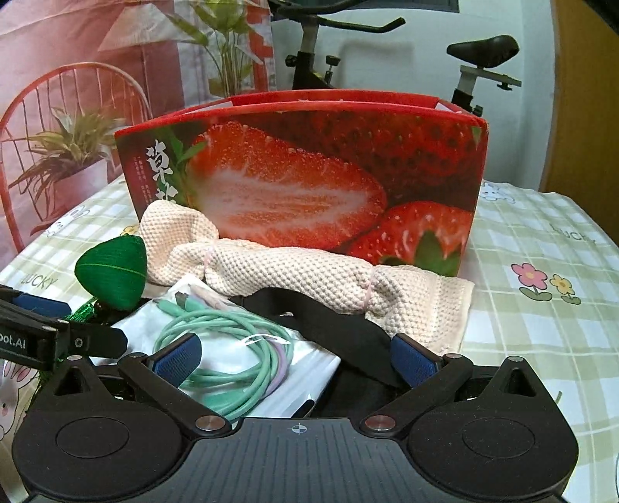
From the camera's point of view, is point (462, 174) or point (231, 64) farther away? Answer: point (231, 64)
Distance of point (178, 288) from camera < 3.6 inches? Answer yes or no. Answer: no
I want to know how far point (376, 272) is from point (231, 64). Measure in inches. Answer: 33.5
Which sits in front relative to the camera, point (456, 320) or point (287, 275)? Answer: point (456, 320)
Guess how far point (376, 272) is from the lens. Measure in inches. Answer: 6.8
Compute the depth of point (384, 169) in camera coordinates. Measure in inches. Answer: 6.3
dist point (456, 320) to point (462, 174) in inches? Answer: 3.4
